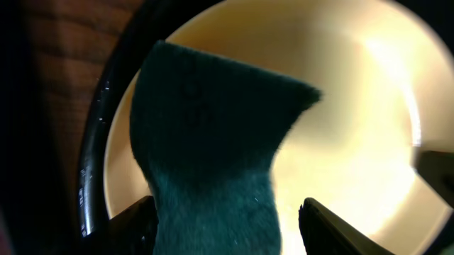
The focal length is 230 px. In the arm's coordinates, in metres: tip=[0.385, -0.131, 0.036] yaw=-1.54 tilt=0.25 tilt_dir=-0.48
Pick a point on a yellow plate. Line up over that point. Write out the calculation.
Yellow plate: at (353, 46)
Where the gripper would land: (218, 168)
Gap right in the picture ≈ 0.073 m
Gap up in the picture ≈ 0.071 m
Picture right, in the arm's axes = (cos(yaw), sin(yaw)) = (cos(-1.54), sin(-1.54)) = (0.031, -1.000)
Picture up, in the arm's axes = (-sin(yaw), cos(yaw)) = (1.000, 0.031)
Move = gap right × picture right + gap up × picture up = 0.073 × (0.031, -1.000) + 0.071 × (1.000, 0.031) = (0.073, -0.071) m
New position = tip + move = (0.385, -0.131) + (0.073, -0.071) = (0.458, -0.202) m
Length of the move = √(0.073² + (-0.071)²) = 0.102 m
Lined up to begin with (within 0.02 m)? 0.102 ≥ 0.02, so no
